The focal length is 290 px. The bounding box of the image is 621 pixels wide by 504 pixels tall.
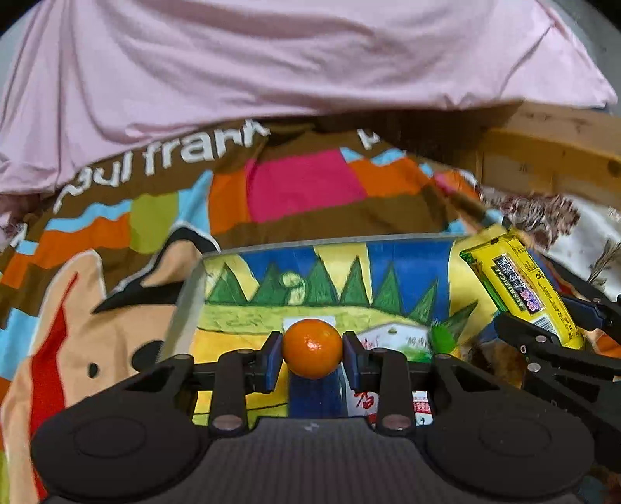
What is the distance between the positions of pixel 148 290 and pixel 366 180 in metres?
0.292

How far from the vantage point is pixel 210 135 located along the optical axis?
15.09 inches

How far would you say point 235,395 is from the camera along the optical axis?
72mm

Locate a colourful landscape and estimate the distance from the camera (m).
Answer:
(349,287), 0.281 m

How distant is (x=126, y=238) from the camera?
0.282 metres

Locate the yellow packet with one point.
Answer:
(524,287)

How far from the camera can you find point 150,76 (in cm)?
40.6

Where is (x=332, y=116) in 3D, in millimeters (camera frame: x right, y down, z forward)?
(35, -271, 456)

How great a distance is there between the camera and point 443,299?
26.1cm

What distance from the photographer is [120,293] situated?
23.5 centimetres

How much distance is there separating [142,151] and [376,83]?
402 millimetres

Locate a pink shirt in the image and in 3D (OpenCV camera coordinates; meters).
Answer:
[295,62], at (-0.028, -0.348, 0.392)

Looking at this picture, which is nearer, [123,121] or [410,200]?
[410,200]

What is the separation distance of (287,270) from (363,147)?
9.87 inches

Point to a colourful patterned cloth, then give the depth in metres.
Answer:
[303, 186], 0.347 metres

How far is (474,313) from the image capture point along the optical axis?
24.2 centimetres

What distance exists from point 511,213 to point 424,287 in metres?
0.222

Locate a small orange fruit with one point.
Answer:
[311,348]

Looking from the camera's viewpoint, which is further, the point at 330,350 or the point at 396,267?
the point at 396,267

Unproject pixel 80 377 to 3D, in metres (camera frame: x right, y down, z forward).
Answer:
(-0.204, 0.095, 0.178)

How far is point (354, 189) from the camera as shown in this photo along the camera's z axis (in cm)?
35.2

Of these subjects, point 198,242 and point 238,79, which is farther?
point 238,79
